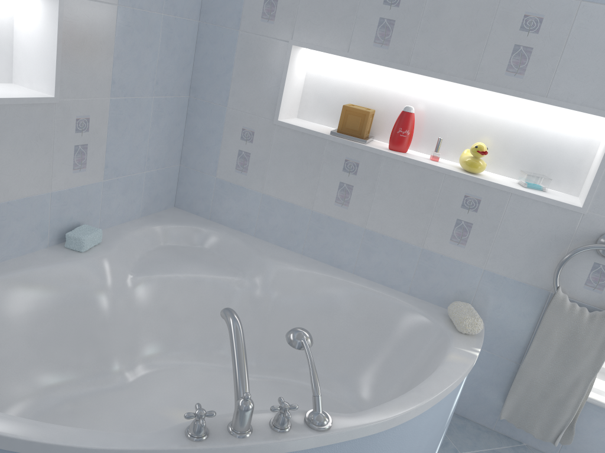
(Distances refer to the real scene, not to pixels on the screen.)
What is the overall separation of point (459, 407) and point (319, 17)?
1.74 metres

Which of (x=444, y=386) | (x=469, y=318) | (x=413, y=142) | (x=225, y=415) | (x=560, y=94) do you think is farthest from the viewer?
(x=413, y=142)

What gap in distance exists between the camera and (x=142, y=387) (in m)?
1.97

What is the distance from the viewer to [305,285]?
223cm

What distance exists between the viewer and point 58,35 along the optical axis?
1692 millimetres

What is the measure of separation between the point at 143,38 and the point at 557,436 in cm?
223

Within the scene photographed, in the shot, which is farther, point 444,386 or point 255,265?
point 255,265

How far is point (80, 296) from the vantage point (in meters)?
1.88

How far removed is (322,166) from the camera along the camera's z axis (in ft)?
7.37

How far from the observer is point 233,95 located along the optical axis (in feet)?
7.69

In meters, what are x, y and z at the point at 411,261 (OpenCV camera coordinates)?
(0.45, 0.14, 2.18)

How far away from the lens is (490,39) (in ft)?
6.15

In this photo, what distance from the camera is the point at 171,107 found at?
234cm

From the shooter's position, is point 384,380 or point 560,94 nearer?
point 560,94

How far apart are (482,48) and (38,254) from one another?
1766 millimetres

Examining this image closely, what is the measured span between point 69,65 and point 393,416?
153 centimetres

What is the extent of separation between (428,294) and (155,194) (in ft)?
4.31

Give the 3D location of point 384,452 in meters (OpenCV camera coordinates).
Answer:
(0.24, 0.66, 1.52)

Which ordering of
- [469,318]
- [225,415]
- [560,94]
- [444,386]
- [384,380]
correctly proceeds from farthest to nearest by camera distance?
[384,380]
[469,318]
[560,94]
[444,386]
[225,415]

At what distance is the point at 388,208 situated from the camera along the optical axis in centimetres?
217

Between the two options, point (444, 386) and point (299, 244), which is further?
point (299, 244)

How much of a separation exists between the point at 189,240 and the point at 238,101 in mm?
674

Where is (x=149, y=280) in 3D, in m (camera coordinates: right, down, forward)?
(-0.61, 0.22, 2.09)
